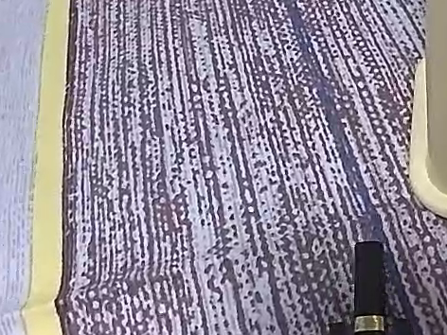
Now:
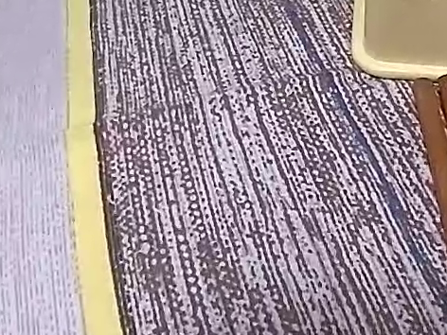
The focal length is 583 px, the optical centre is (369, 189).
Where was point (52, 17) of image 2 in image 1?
[21, 101]
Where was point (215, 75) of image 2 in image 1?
[217, 215]
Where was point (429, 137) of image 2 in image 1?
out of view
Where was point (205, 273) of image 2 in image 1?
out of view
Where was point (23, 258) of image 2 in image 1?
out of view
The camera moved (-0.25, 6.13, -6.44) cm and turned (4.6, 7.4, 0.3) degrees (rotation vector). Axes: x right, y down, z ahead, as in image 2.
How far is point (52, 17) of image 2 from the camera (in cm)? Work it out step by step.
Same point in image 1: (21, 101)
Lens distortion: too large to triangulate
Depth ≈ 22.8 cm
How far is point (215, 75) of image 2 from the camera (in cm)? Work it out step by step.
Same point in image 1: (217, 215)
Lens distortion: too large to triangulate
Depth ≈ 20.8 cm
